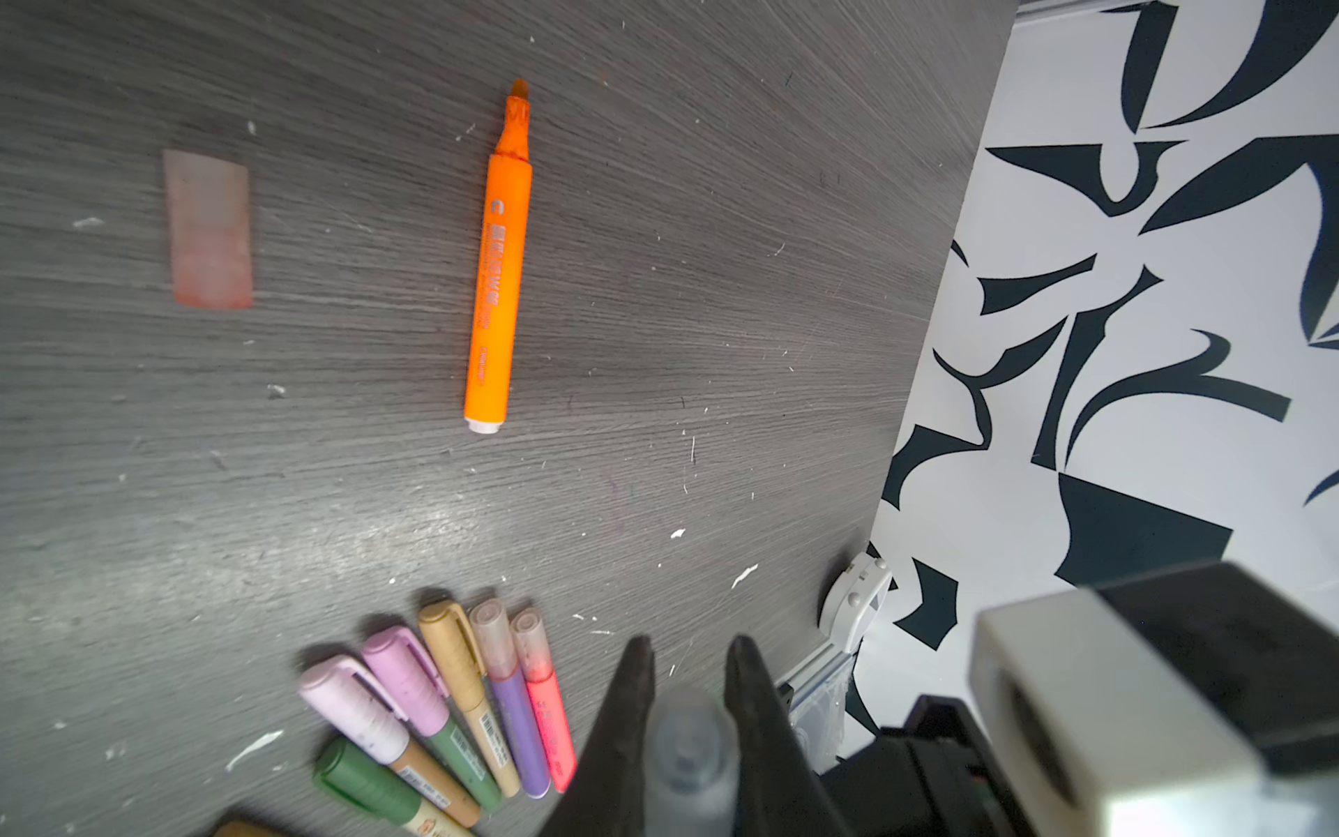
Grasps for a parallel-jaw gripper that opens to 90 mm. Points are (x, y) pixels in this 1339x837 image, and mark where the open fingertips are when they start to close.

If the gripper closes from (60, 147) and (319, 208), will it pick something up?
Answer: Yes

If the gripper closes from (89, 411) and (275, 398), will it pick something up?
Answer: No

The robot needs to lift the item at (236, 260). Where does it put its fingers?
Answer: [[99, 216], [300, 246]]

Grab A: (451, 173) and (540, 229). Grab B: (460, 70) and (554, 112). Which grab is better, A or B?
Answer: A

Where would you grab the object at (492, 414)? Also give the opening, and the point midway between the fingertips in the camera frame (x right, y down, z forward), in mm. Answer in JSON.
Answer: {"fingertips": [[444, 255], [535, 273]], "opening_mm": 35, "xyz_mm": [-76, -49, 182]}

